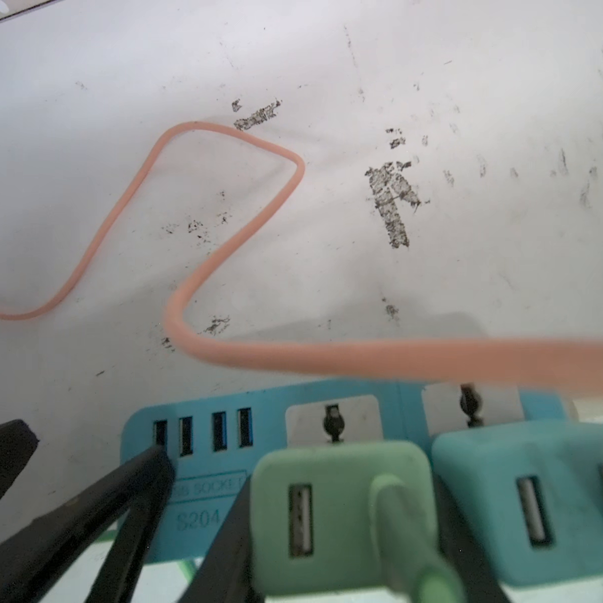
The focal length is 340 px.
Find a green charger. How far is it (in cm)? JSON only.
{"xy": [342, 503], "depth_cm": 7.1}
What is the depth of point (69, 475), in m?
0.150
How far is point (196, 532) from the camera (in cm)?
11.4
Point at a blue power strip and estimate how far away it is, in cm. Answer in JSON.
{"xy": [245, 417], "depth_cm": 12.6}
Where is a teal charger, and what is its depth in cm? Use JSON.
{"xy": [523, 474], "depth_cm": 7.2}
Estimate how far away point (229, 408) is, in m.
0.125
